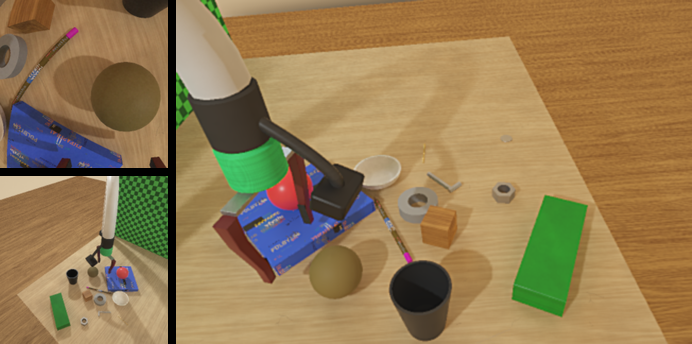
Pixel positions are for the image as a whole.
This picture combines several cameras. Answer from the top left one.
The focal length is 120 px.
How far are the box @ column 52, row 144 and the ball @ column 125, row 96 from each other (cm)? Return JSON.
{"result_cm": 11.5}
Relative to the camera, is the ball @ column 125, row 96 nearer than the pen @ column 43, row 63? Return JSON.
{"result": true}
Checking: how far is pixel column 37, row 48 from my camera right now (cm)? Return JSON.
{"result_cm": 15.8}
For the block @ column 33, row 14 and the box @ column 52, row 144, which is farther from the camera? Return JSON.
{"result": "box"}
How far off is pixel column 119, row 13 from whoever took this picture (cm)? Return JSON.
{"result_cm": 13.6}
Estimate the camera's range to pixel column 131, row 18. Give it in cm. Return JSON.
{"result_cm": 13.4}
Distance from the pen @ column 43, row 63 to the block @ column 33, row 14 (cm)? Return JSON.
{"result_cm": 6.2}
